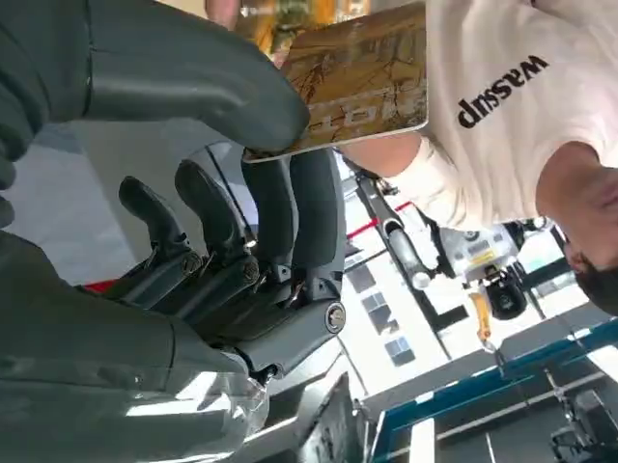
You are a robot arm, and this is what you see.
Are the camera and point (588, 109) separated by more than 32cm? Reply YES or NO. Answer: YES
distance camera point (541, 121)
Use a full sentence. Answer: Point (541, 121) appears at a camera distance of 72.4cm.
From this vantage point, how far off is point (497, 151)? Use a full sentence. Answer: Seen from the camera, point (497, 151) lies at a depth of 75.3cm.
From this vantage point, how far off is point (549, 97)? Use a full sentence. Answer: The distance between the lens and point (549, 97) is 72.1cm.
depth of point (509, 173)
Use a full sentence. Answer: The depth of point (509, 173) is 75.3cm.
Depth reading at point (483, 134)? Use a full sentence. Answer: From the viewpoint of this photo, point (483, 134) is 75.6cm away.
Check: point (554, 110) nearer than 110cm to camera? Reply YES or NO. Answer: YES
